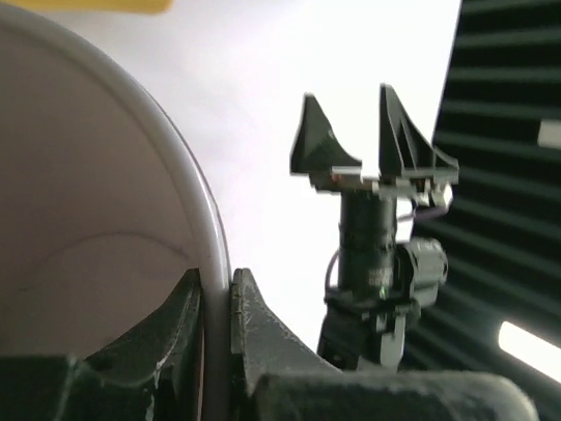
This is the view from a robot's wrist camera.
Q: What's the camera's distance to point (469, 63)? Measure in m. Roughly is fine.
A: Roughly 2.76m from the viewpoint.
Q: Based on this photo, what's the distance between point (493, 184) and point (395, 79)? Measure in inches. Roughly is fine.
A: It's about 87in.
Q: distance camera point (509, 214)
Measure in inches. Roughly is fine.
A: Its depth is about 107in.
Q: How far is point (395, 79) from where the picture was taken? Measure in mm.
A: It's about 837mm away.
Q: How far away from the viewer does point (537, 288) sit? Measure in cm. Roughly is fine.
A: Roughly 263cm.
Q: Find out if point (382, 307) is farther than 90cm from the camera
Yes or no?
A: no
